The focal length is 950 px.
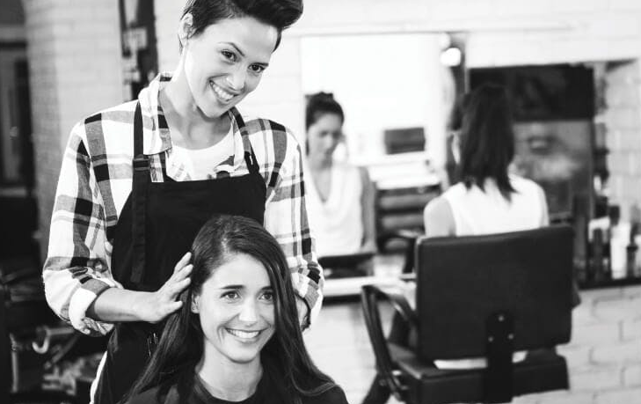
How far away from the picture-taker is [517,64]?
11.2 feet

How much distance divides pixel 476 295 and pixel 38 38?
11.8 feet

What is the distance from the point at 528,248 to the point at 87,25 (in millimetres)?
3018

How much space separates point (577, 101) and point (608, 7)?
0.35 meters

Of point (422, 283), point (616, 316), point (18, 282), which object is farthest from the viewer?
point (18, 282)

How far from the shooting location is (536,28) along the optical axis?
3.34 metres

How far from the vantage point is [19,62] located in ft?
30.2

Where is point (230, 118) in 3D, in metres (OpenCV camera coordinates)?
(-0.16, -0.15, 1.68)

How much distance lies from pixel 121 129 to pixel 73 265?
0.24 m

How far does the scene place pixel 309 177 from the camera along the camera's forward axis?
3.23 meters

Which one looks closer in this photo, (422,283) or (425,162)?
(422,283)

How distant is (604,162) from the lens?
3.59 metres

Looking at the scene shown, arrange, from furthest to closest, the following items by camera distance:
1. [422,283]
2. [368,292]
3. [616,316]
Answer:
[616,316]
[368,292]
[422,283]

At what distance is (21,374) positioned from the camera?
15.5ft

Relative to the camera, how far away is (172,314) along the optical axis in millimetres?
1579

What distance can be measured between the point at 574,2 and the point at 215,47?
2169 millimetres

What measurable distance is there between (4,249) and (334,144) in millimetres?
3229

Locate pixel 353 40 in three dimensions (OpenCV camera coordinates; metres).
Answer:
(0.11, -0.55, 3.21)

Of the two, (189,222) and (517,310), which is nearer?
(189,222)

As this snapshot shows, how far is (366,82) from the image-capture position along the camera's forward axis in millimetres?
3240

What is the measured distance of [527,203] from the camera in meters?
2.93

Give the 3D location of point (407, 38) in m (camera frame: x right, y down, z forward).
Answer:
(0.30, -0.56, 3.27)

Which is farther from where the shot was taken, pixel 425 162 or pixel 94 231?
pixel 425 162
